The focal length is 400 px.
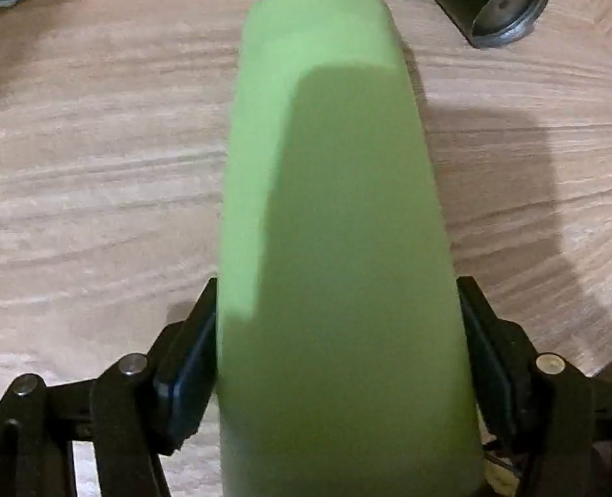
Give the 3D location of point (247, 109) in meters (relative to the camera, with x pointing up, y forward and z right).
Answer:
(0.037, 0.103, -0.016)

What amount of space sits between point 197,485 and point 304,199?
10.0cm

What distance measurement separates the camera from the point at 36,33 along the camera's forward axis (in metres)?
0.151

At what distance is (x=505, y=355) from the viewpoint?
0.251 ft

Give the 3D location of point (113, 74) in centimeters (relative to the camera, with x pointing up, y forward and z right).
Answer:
(7.4, 15.3, -8.9)

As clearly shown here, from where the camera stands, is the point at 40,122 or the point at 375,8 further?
the point at 40,122

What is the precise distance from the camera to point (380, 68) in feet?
0.323

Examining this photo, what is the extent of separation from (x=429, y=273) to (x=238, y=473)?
0.196 feet

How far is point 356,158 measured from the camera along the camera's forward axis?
86mm

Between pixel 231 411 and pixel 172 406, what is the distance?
0.041 ft

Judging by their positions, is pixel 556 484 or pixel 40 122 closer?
pixel 556 484

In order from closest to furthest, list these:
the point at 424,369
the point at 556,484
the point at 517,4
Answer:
the point at 556,484 < the point at 424,369 < the point at 517,4

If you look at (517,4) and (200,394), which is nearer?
(200,394)

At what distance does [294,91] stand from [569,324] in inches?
6.34

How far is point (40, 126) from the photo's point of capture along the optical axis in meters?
0.138

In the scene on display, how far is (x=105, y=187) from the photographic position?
0.138m

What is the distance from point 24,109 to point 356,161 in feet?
0.502

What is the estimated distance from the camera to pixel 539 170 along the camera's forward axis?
0.185 m

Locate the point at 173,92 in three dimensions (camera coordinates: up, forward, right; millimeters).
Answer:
(65, 156, -59)

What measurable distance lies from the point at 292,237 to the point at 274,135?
0.088ft

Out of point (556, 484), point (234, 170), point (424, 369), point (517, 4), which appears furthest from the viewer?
point (517, 4)

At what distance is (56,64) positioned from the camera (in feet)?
0.487

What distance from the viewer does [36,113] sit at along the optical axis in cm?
14.0
